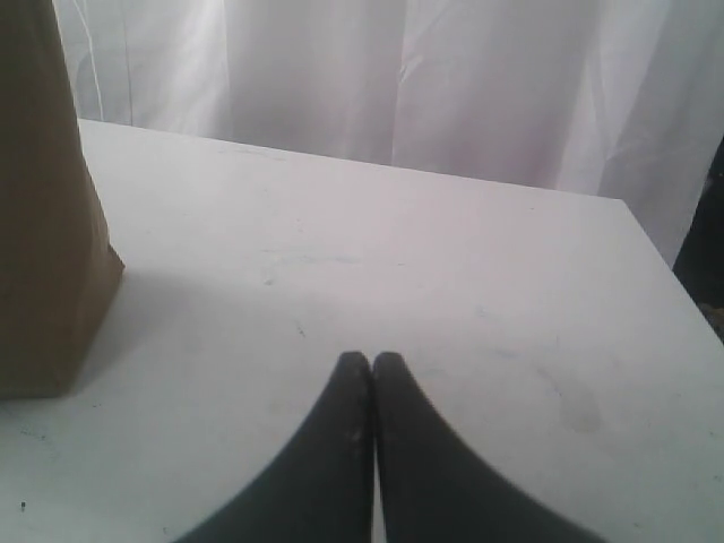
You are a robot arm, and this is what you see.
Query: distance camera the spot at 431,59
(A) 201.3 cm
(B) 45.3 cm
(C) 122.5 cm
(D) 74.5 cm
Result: (D) 74.5 cm
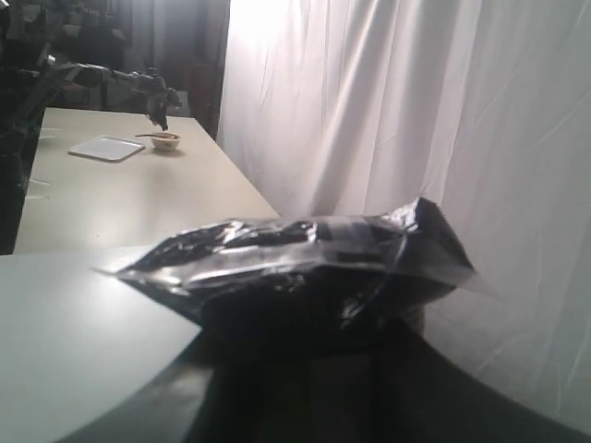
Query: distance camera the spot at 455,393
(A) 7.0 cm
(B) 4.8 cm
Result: (A) 7.0 cm
